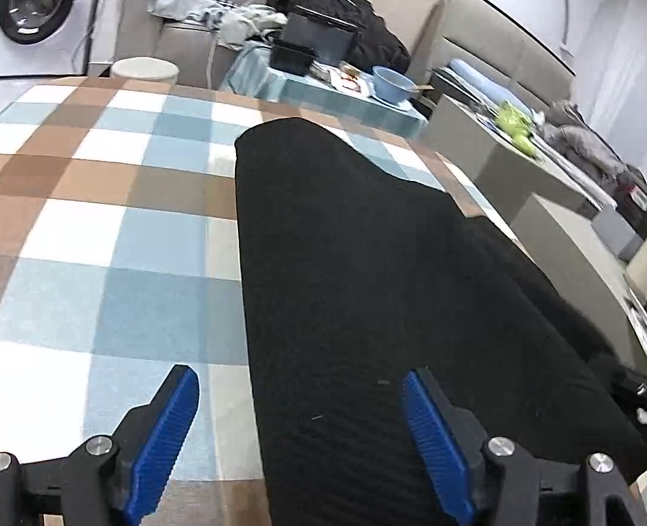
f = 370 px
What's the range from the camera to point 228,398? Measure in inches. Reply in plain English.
The camera is separated from point 228,398 by 7.2 in.
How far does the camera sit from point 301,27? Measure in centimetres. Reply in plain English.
Point 301,27 is at a depth of 117.3 cm.
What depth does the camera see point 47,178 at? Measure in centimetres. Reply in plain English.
The range from the camera to point 47,178 is 24.2 cm.
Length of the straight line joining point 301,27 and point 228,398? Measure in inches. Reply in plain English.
As the crow flies, point 301,27 to point 228,398 is 54.1 in.
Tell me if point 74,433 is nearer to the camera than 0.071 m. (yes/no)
No
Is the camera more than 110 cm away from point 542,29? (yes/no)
Yes
